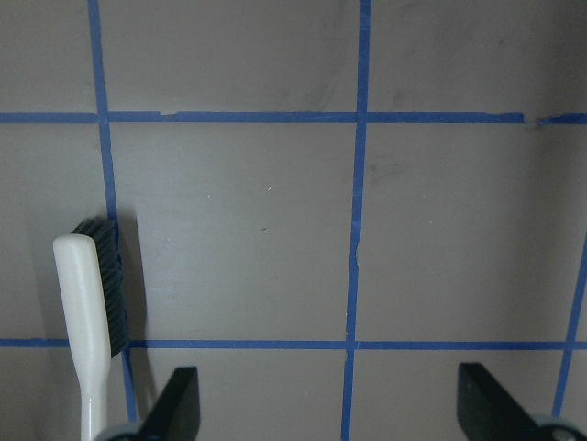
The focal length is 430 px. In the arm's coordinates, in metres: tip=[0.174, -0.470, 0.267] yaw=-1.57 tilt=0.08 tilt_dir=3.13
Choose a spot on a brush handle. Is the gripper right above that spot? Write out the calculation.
Brush handle: at (74, 250)
Spot straight below the gripper: (309, 228)
Error right in the image ≈ -0.209 m
Error up in the image ≈ -0.003 m
Image right, in the arm's axes = (cos(yaw), sin(yaw)) = (cos(-1.57), sin(-1.57)) = (0.001, -1.000)
Image up, in the arm's axes = (-sin(yaw), cos(yaw)) = (1.000, 0.001)
Move = error right × image right + error up × image up = -0.209 × (0.001, -1.000) + (-0.003) × (1.000, 0.001) = (-0.003, 0.209) m
New position = tip + move = (0.174, -0.470) + (-0.003, 0.209) = (0.171, -0.261) m
Length of the move = √((-0.003)² + 0.209²) = 0.209 m
Lined up (within 0.02 m)? 0.209 ≥ 0.02, so no
